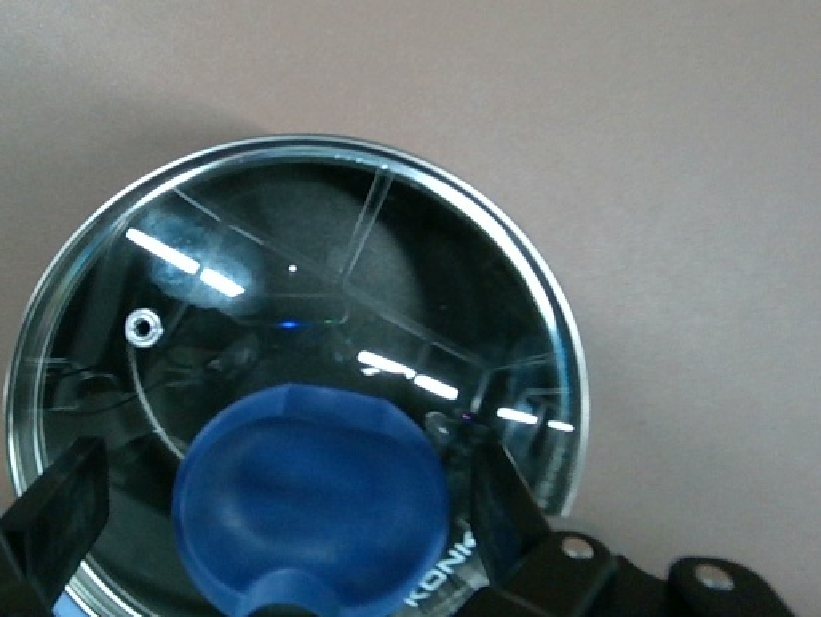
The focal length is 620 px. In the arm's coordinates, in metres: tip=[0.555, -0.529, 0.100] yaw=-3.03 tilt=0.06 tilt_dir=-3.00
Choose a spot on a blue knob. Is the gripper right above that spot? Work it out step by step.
Blue knob: at (307, 493)
Spot straight below the gripper: (290, 479)
Offset right in the image ≈ 0.003 m
Offset up in the image ≈ 0.012 m (as if seen from straight overhead; perspective puts the point's pixel below the landing spot)
Image right, in the arm's axes = (cos(yaw), sin(yaw)) = (cos(-3.03), sin(-3.03)) = (-0.994, -0.111)
Image up, in the arm's axes = (-sin(yaw), cos(yaw)) = (0.111, -0.994)
Move = offset right * image right + offset up * image up = 0.003 * (-0.994, -0.111) + 0.012 * (0.111, -0.994) = (-0.002, -0.012) m
Target = tip + move = (0.555, -0.529) + (-0.002, -0.012) = (0.553, -0.541) m
Distance to move = sqrt((-0.002)^2 + (-0.012)^2) = 0.012 m
Lined up (within 0.02 m)? 0.012 < 0.02, so yes
